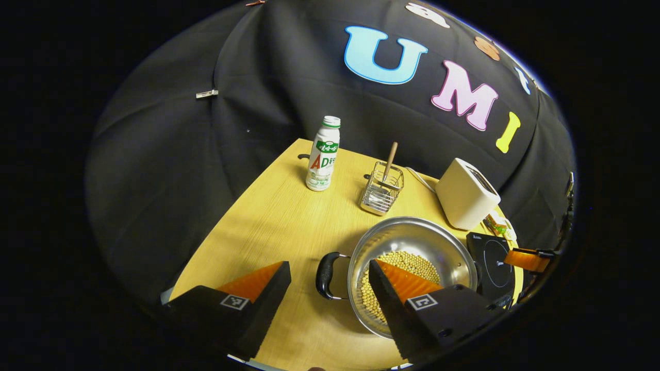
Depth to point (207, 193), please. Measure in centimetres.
About 57.0 cm.
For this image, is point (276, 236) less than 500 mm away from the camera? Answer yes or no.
Yes
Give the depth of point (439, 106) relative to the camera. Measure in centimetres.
Its depth is about 52.6 cm.
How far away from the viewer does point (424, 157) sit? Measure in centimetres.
Point (424, 157) sits about 71.3 cm away.
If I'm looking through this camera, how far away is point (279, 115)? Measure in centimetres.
Close to 60.8 cm.
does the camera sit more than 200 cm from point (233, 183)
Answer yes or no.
No
